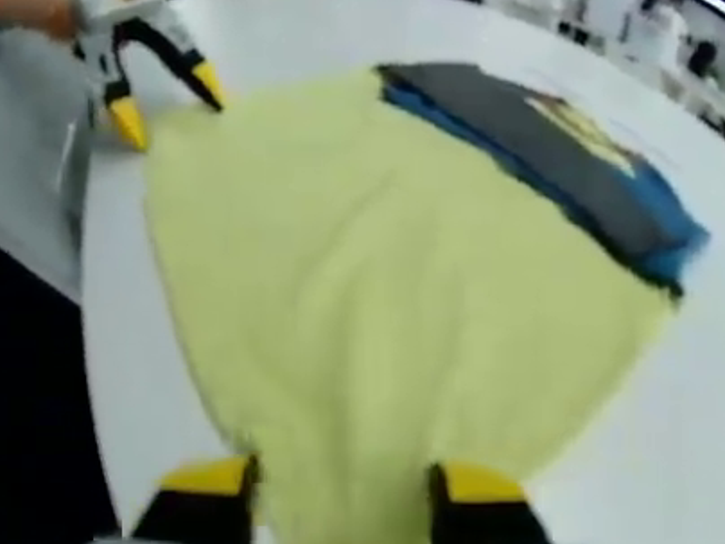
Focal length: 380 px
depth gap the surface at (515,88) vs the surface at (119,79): 14cm.
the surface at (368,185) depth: 22cm.
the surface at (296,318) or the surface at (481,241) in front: The surface at (296,318).
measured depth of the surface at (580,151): 28cm.
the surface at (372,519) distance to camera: 10cm.
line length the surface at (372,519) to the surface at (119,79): 34cm.
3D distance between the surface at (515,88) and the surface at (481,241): 30cm.
